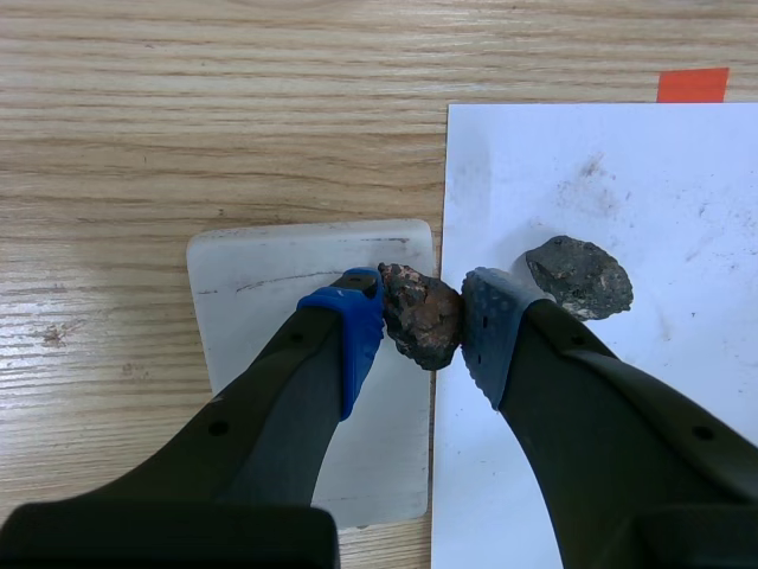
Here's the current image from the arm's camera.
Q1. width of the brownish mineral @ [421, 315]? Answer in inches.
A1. Roughly 0.9in.

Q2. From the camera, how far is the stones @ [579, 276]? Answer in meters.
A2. Roughly 0.123m.

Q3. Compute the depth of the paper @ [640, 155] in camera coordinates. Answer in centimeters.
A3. Roughly 13.1cm.

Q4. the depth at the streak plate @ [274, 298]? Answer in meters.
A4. Roughly 0.118m.

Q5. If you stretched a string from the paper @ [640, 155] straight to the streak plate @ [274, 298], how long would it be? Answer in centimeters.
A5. Roughly 10.9cm.

